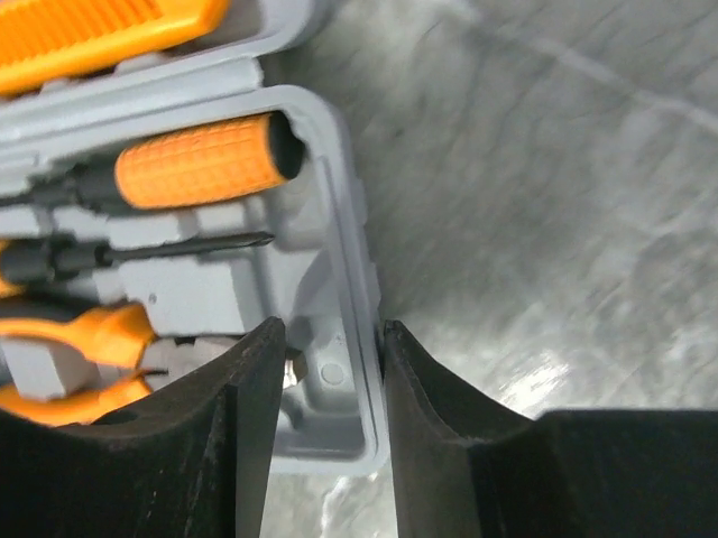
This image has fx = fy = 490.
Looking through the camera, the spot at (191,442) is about 6 centimeters away.
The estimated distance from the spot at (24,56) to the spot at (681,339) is 21 centimeters.
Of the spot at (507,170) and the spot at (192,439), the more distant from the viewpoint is the spot at (507,170).
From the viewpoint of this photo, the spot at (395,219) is 15 centimeters away.
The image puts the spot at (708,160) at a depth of 12 centimeters.
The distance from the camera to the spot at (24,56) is 14 centimeters.
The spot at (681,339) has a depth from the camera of 14 centimeters.
